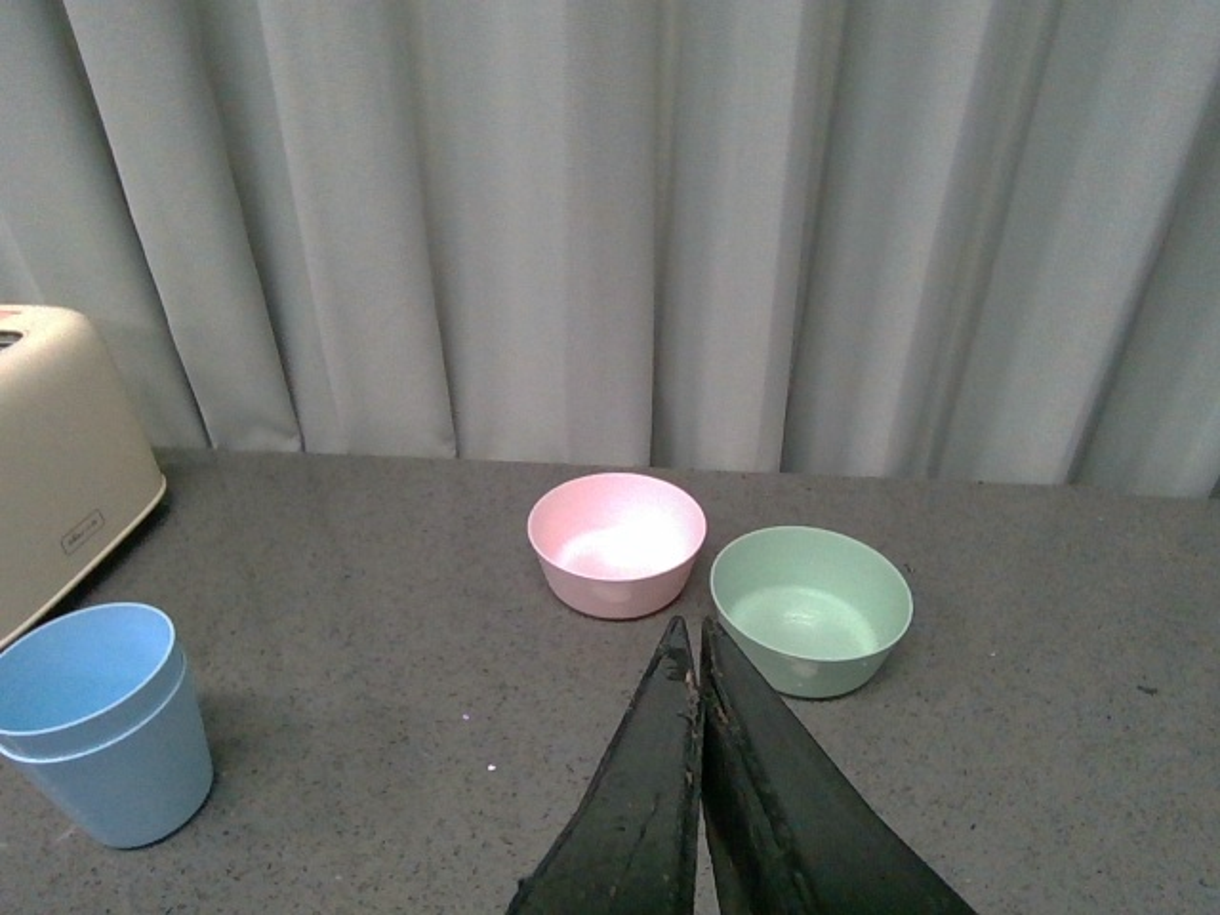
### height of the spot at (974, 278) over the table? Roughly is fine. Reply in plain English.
It's 16 cm up.

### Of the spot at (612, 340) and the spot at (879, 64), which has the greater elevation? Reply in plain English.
The spot at (879, 64) is higher.

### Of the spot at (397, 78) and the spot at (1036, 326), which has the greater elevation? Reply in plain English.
The spot at (397, 78) is higher.

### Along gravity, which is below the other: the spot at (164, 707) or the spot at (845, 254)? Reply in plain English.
The spot at (164, 707) is lower.

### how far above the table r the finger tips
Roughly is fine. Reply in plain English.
I'd estimate 28 cm.

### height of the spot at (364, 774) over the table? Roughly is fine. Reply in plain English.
It's 0 cm up.

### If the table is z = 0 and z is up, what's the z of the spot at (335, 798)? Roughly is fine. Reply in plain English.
Its height is 0 cm.

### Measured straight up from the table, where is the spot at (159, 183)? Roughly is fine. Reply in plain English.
It's 24 cm up.

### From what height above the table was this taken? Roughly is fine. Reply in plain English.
The camera is at 35 cm.

